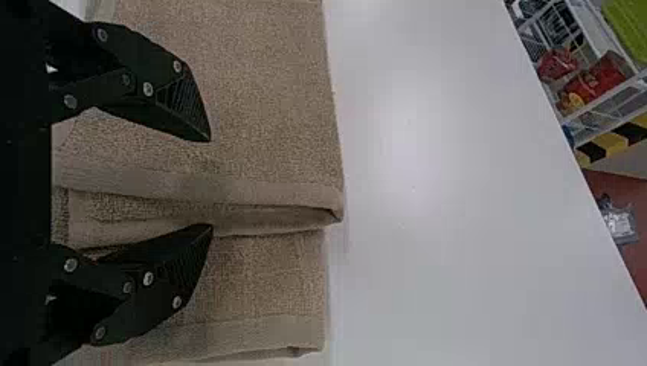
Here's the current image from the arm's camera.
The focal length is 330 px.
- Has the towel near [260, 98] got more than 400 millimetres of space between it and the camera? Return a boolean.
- False
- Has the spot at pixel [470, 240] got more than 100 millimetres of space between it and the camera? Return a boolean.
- True
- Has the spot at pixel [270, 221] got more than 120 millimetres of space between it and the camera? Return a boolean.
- True
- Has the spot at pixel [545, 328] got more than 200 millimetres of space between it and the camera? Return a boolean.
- True
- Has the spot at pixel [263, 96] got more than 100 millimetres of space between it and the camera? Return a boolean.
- True
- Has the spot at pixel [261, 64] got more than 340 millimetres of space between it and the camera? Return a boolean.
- False
